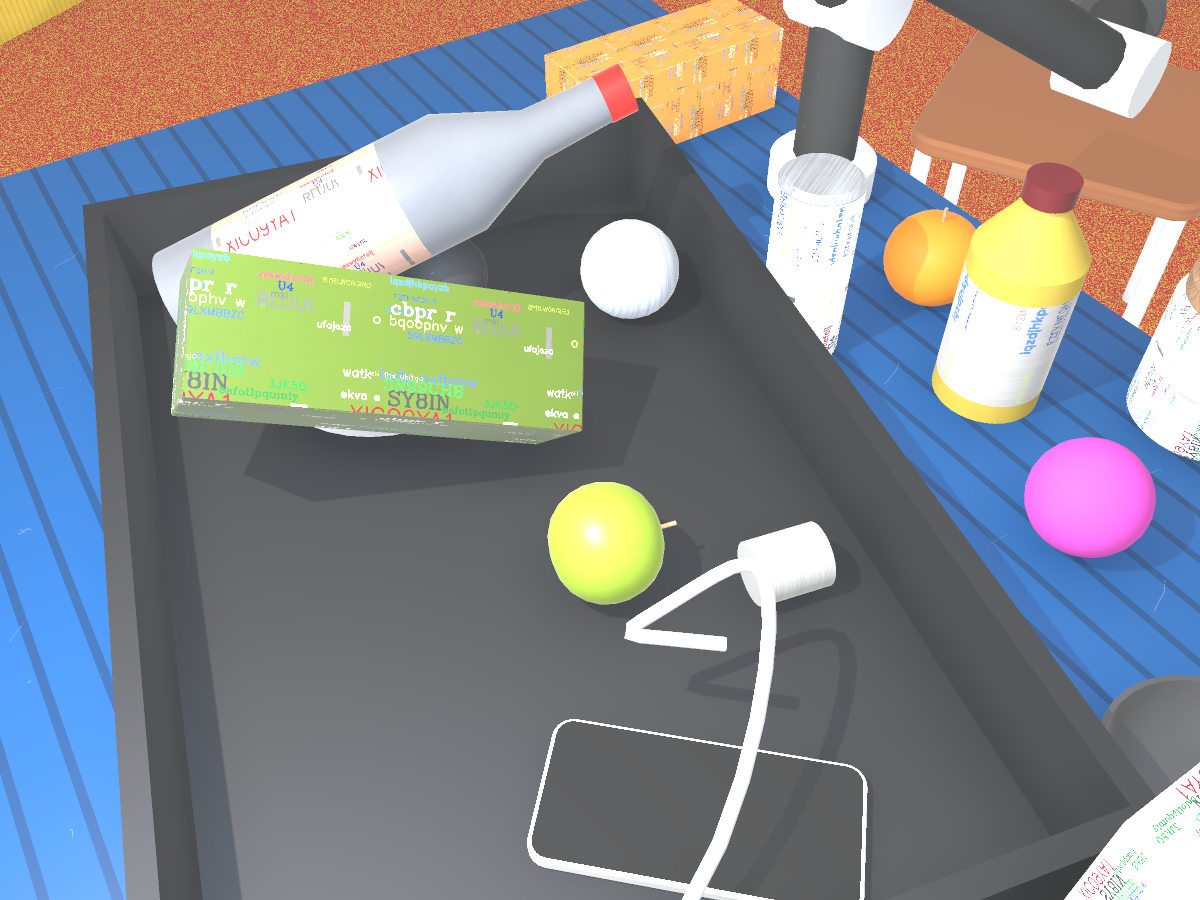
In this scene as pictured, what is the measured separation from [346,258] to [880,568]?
0.355 meters

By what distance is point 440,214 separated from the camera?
2.132ft

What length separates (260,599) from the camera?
0.612 meters

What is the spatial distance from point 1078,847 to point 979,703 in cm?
11.4

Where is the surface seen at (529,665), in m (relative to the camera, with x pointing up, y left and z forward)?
(-0.113, 0.037, 0.582)

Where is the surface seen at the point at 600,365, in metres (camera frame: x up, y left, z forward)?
(0.056, 0.000, 0.738)

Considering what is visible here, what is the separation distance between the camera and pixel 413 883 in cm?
50.5

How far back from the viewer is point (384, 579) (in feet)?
2.035

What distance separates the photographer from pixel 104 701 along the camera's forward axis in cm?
57.3

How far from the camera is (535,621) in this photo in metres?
0.600

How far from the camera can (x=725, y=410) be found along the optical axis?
2.323 feet

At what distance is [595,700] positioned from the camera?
1.861 ft

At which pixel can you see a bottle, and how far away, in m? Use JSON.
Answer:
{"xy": [1014, 301], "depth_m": 0.633}

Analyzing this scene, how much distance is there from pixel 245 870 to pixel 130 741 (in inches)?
3.36

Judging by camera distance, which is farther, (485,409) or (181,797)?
(485,409)

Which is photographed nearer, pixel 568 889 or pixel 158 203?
pixel 568 889

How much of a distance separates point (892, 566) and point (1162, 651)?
0.146 metres

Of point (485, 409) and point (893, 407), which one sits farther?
point (893, 407)
